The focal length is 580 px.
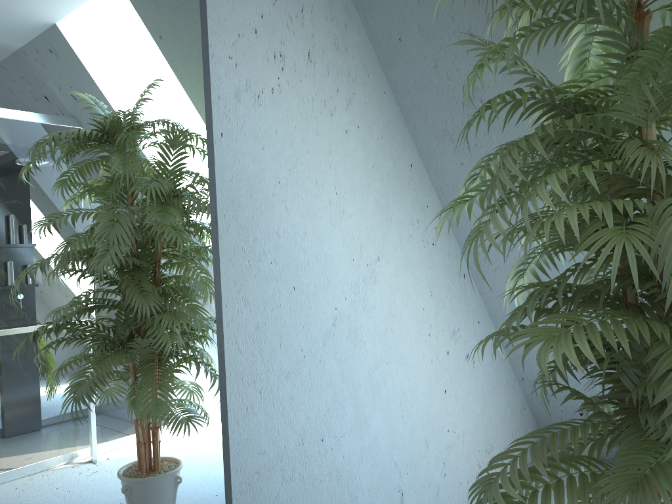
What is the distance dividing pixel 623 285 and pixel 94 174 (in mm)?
1208

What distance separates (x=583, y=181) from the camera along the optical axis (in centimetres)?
125

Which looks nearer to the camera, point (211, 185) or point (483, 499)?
point (483, 499)

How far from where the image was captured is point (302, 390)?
1873 millimetres

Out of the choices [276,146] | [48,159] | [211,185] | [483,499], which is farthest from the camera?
[276,146]

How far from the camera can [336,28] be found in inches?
81.9

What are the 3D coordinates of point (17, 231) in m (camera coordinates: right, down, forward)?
(-0.69, -0.04, 1.26)

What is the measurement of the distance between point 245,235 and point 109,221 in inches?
16.3

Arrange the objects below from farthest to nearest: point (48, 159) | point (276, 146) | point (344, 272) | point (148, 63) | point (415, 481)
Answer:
1. point (415, 481)
2. point (344, 272)
3. point (276, 146)
4. point (148, 63)
5. point (48, 159)

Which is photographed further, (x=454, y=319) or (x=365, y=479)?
(x=454, y=319)

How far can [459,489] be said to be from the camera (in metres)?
2.58

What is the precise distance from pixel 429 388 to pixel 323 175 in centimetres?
104

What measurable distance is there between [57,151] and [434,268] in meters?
1.60

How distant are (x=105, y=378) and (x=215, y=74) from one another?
2.88 ft

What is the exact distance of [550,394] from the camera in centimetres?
301

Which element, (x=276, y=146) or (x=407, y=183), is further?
(x=407, y=183)

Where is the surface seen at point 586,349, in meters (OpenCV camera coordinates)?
(0.41, 0.16, 0.95)

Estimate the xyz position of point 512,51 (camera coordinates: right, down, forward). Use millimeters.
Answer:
(398, -453, 1315)

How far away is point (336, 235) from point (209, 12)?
811 mm

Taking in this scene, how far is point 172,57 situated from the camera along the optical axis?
5.18 ft

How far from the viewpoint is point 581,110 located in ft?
4.45

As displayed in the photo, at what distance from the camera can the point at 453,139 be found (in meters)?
2.31

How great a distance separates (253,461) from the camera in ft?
5.61
